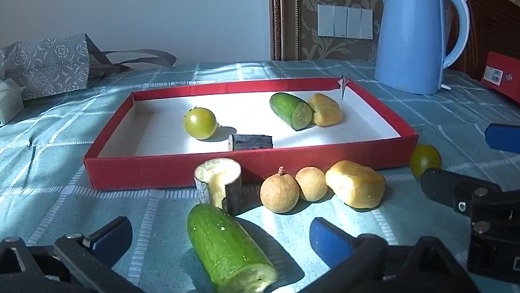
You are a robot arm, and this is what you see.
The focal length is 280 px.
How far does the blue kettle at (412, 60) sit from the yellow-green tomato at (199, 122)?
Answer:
0.434m
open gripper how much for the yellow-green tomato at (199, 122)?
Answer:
0.035m
